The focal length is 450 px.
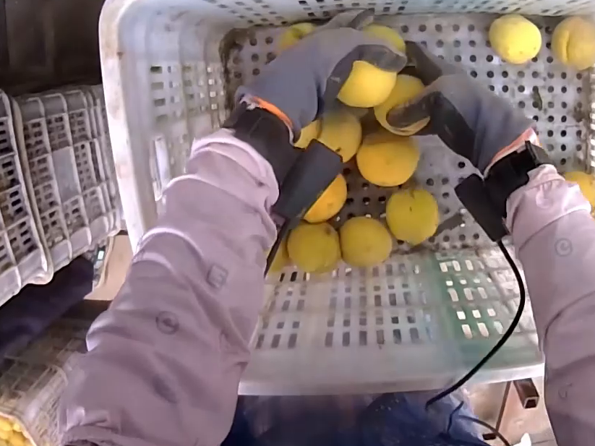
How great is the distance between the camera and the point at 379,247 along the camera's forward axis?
55.6 centimetres

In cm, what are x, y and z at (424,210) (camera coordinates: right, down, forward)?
(15.4, -1.5, 52.5)

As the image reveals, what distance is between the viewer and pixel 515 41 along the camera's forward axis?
17.67 inches

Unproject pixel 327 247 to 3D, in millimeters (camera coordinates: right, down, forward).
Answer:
(36, 30, 546)

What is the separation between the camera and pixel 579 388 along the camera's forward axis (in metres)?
0.237

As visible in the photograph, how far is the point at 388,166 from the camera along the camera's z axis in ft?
1.673

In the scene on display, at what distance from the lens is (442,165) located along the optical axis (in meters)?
0.564

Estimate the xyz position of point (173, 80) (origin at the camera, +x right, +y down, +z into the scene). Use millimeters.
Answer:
(-125, -139, 414)

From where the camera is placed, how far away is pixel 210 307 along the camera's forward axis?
10.82 inches

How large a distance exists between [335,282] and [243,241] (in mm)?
258

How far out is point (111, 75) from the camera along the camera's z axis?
31.2 cm

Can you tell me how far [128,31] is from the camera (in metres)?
0.318

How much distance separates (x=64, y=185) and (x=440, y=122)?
71.6 centimetres

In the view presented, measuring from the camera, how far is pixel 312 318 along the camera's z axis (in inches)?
18.72
